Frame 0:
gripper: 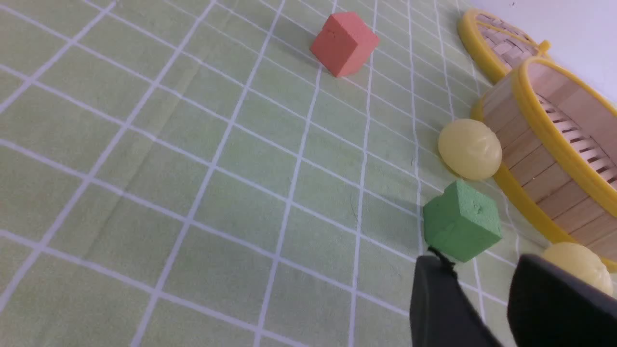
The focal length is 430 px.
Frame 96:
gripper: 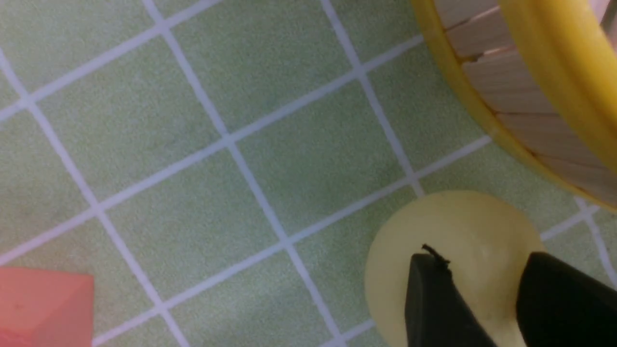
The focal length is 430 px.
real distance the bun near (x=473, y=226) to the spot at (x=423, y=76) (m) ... 0.053
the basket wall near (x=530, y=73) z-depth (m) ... 0.094
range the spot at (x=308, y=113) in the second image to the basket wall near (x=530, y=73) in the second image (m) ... 0.067
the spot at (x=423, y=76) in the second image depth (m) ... 0.140
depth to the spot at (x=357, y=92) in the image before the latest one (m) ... 0.362
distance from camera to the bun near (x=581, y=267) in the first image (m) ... 0.308
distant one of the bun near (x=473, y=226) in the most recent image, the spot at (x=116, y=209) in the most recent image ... spot at (x=116, y=209) in the most recent image
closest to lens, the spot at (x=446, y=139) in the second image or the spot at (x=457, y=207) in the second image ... spot at (x=457, y=207) in the second image
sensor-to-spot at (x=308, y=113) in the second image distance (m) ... 0.140
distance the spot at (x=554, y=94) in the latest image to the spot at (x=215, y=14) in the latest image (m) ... 0.096
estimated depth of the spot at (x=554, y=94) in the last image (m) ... 0.090
